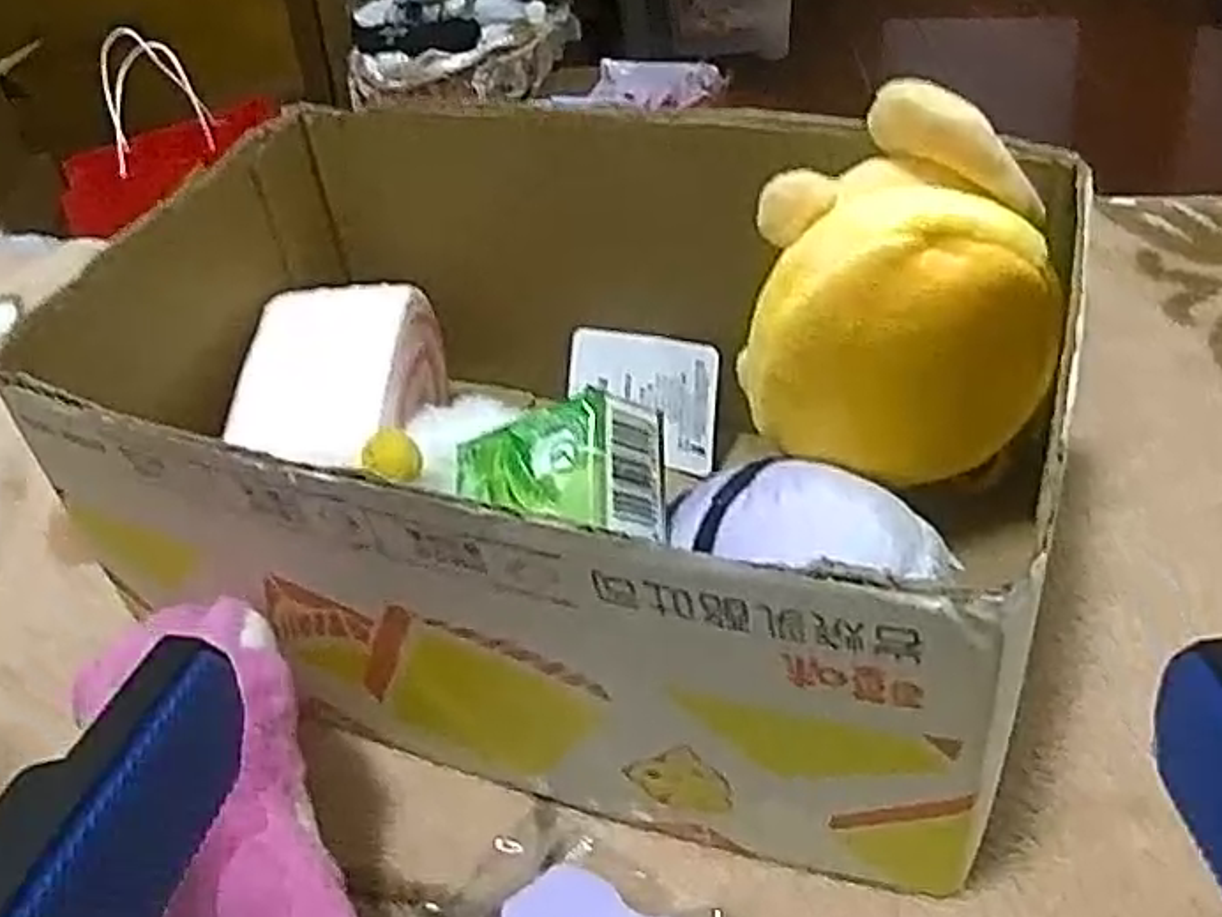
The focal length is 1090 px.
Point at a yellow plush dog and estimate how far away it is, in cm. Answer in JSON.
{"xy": [905, 336], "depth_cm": 24.1}
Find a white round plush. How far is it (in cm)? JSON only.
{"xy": [797, 513], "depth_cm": 24.3}
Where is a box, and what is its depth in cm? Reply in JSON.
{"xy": [807, 719], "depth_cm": 18.5}
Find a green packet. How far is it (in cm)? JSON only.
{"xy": [581, 456], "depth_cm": 24.0}
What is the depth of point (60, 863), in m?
0.07
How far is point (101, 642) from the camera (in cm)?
29.0
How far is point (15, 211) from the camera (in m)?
1.15
